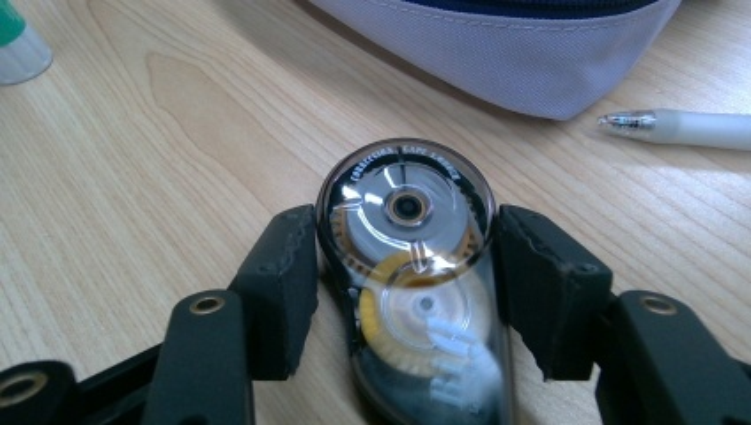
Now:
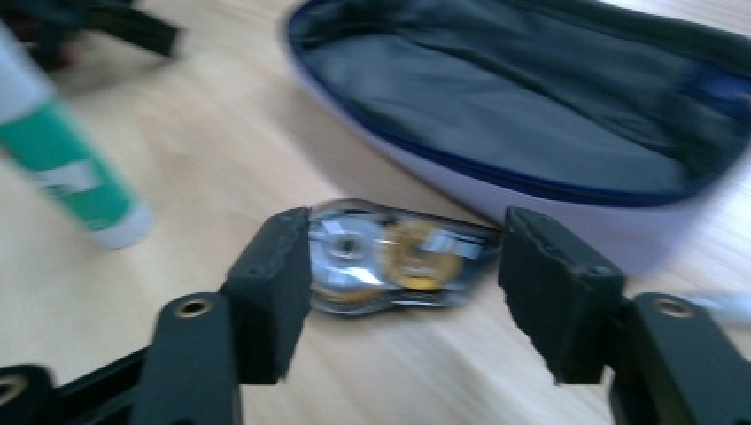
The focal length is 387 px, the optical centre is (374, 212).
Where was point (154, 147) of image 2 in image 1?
out of view
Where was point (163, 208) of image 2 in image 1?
[65, 47]
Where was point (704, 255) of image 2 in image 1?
[647, 89]
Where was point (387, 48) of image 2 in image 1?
out of view
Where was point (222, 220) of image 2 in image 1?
[135, 58]
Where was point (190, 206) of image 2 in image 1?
[97, 45]
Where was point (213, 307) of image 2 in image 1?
on the gripper
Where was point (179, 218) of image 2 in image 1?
[84, 57]
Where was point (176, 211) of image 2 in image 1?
[80, 50]
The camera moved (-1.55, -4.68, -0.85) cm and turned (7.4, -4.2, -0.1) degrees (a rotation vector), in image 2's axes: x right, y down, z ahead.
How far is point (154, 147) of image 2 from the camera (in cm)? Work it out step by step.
Match in image 1: out of view, so can't triangulate
Depth ≈ 21.8 cm
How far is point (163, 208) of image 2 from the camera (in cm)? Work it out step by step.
Match in image 1: (65, 47)
Lens distortion: small
Corrected for the turn = (65, 47) rotated by (-7.4, 4.2, 0.1) degrees = (121, 110)
Parallax in y = 110 - 208 = -98 px
Pixels from centre = 110 - 212 = -102 px
Depth = (focal length × move down - pixels from centre × move ahead) / parallax = (387 × (-4.68) - (-102) × (-0.85)) / (-98) = (-1811.16 - 86.7) / (-98) = -1897.86 / (-98) = 19.4 cm
